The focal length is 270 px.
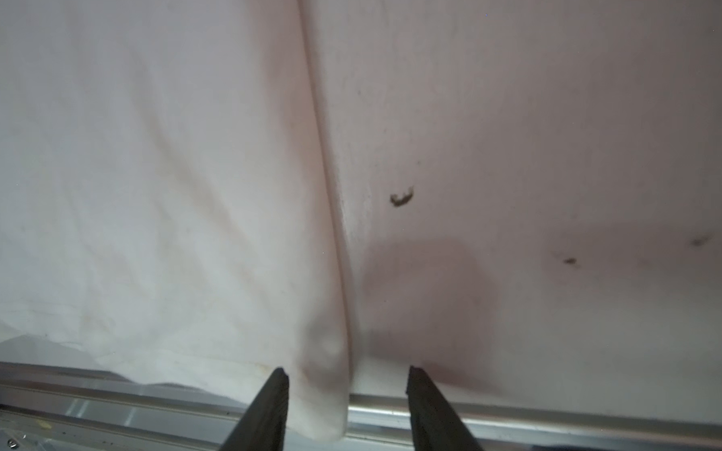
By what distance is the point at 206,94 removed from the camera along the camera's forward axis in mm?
78

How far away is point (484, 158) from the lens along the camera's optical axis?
0.237ft

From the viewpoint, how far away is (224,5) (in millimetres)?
69

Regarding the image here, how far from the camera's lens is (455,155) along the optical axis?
73 millimetres

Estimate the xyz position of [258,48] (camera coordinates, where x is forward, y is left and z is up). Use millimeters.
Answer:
(72, 28, 45)

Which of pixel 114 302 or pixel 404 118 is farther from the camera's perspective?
pixel 114 302

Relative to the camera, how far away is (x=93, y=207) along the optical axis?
0.102m

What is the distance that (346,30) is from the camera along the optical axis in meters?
0.067

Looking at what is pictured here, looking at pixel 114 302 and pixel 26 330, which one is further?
pixel 26 330

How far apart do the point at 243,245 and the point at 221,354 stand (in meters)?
0.053

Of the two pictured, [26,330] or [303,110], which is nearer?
[303,110]

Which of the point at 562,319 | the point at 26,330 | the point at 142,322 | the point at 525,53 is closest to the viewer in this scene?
the point at 525,53

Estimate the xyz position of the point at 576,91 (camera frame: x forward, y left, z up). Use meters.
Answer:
(0.064, -0.048, 0.028)

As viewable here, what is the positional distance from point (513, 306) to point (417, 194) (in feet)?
0.146

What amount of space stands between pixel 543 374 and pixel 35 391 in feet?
1.063

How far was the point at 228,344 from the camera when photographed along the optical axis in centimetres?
11.2

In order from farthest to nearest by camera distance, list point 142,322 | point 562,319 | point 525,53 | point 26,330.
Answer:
1. point 26,330
2. point 142,322
3. point 562,319
4. point 525,53

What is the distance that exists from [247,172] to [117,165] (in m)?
0.052

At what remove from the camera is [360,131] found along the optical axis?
0.076 metres

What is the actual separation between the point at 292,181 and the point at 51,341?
0.195m

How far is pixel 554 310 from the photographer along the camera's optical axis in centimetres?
8.3

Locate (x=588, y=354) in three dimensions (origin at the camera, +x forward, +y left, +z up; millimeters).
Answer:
(85, -68, -37)

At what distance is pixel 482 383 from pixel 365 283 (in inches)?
2.10
